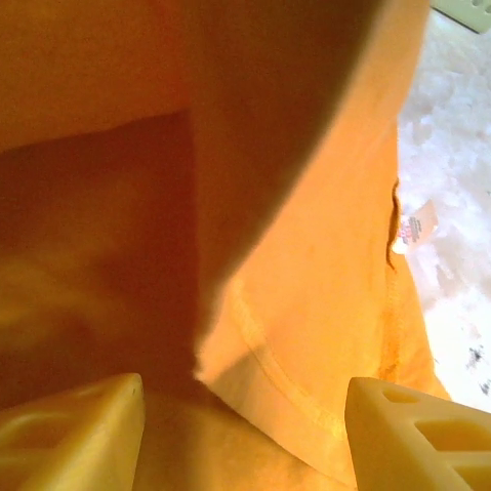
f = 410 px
If I tell someone to run a cable straight from the camera to one object, which needs more cable, the stitched hem @ (x=270, y=368) or the small label @ (x=415, y=227)?
=> the small label
If the small label @ (x=415, y=227) were packed so it is in the same image column as the stitched hem @ (x=270, y=368), would that mean pushing it right?
=> no
A robot must reject the incorrect claim about distance to the camera. Which does it reject: the small label @ (x=415, y=227) is nearer or the stitched hem @ (x=270, y=368) is nearer?
=> the small label is nearer
Which word wrongly describes where the stitched hem @ (x=270, y=368) is relative to the small label @ (x=415, y=227), left or right?
=> right
